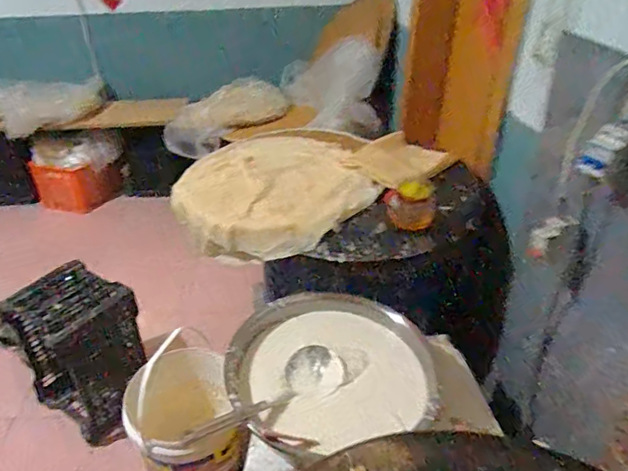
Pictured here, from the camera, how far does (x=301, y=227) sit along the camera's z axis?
108.1cm

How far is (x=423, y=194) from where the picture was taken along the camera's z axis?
1.062 metres

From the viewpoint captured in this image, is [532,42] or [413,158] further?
[413,158]

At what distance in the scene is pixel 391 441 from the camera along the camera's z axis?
0.576m

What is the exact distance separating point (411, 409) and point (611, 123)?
541 mm

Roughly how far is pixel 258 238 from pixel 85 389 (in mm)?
977

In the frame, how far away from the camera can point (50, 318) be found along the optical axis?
1.492 metres

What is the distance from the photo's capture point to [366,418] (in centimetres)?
84.2

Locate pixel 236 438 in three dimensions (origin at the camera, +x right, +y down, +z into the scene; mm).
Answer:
(-204, 534, 1237)

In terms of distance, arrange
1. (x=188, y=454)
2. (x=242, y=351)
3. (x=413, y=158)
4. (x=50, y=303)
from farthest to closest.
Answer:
(x=50, y=303), (x=413, y=158), (x=188, y=454), (x=242, y=351)

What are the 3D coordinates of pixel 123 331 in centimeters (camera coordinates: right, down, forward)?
(-65.3, 33.0, 158.7)

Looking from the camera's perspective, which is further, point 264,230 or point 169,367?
point 169,367

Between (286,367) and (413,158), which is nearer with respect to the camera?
(286,367)

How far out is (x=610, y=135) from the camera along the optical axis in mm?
721

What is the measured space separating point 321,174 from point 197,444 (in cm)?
74.4

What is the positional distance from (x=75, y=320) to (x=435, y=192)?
1.235 meters

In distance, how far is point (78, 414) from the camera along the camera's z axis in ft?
5.071

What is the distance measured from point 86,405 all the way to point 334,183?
1.138m

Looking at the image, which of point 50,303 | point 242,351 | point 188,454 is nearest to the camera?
point 242,351

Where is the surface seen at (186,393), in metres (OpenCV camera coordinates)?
(-0.357, 0.445, 1.311)

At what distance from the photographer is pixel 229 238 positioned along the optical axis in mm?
1083

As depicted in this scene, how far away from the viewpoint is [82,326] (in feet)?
5.170

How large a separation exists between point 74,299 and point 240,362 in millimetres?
882
